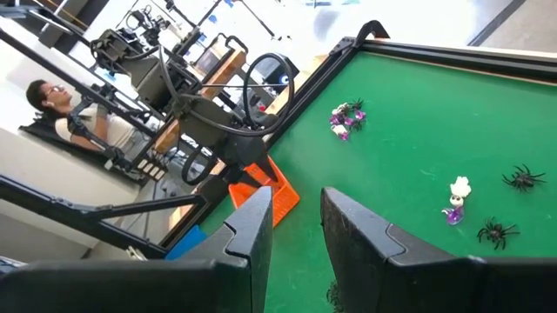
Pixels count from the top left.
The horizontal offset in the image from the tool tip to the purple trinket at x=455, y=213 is 19.0 centimeters right.
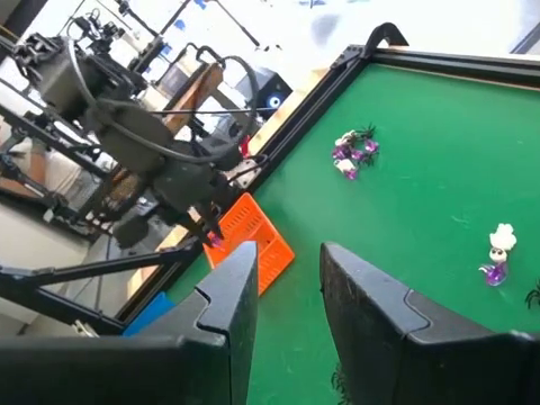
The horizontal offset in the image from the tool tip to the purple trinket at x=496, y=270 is 19.1 centimeters right.
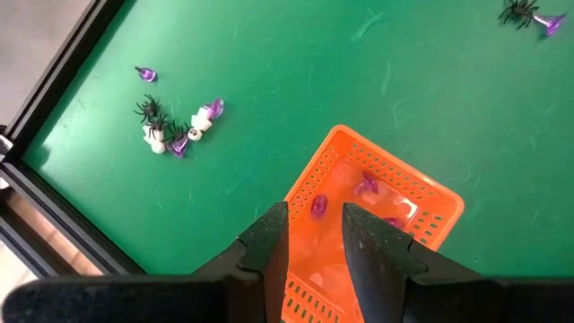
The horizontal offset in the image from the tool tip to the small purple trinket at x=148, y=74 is 17.4 centimeters left.
